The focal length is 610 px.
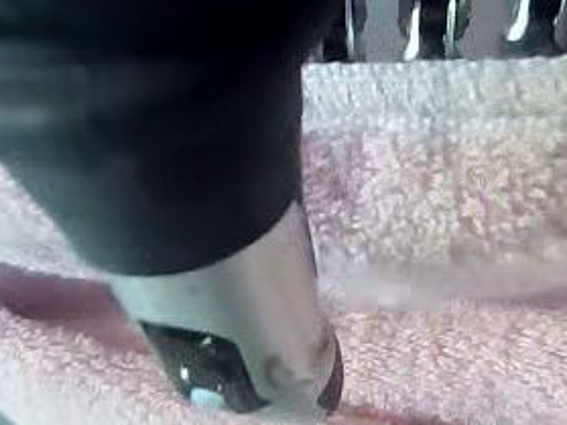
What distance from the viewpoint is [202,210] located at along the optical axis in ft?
0.209

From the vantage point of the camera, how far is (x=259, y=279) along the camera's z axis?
76 mm

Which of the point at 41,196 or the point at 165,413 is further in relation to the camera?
the point at 165,413

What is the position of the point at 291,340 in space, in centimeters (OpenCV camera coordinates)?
(0.1, 1.7, 8.6)

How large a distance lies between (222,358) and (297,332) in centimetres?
1.1

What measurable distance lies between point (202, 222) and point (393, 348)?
0.349 ft

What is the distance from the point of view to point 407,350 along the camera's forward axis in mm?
158

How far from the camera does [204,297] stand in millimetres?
75

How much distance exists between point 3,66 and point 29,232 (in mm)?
74

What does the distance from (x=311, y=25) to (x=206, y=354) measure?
1.82 inches

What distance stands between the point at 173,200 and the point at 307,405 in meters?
0.050

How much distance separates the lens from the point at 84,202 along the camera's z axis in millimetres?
60

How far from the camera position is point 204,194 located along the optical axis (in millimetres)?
62

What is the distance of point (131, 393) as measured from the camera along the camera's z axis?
0.166 m

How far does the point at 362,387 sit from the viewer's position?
0.164 m

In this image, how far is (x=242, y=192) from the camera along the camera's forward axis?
64mm

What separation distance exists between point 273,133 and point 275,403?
0.047m

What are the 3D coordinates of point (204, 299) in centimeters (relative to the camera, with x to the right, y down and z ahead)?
(-0.9, 1.0, 7.5)

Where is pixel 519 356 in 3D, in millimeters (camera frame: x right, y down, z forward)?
(58, 35, 149)

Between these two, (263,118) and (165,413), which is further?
(165,413)
